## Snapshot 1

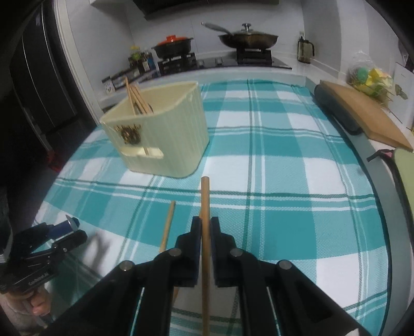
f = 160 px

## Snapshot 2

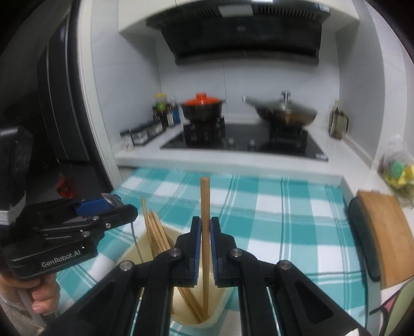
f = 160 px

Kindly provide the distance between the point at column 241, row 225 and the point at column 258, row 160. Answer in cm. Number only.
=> 25.6
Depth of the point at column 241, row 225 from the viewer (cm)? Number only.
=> 38.6
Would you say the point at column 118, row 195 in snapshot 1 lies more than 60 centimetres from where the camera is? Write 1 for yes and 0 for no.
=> 0
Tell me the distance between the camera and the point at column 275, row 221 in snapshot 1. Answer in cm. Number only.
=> 18.9
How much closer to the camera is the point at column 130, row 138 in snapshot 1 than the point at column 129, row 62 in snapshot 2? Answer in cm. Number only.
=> 44.7
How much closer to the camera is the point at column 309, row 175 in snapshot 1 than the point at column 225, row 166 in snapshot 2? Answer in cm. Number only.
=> 33.4
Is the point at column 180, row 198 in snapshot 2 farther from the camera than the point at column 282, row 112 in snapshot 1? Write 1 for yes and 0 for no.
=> 1
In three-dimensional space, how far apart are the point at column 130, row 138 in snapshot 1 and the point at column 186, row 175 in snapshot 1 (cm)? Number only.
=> 10.9
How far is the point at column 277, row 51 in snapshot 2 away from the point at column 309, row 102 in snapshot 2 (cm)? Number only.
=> 38.2
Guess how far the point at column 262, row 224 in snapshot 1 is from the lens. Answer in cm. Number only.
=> 19.1
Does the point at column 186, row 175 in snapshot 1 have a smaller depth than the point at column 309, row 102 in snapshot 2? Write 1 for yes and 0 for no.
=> 1
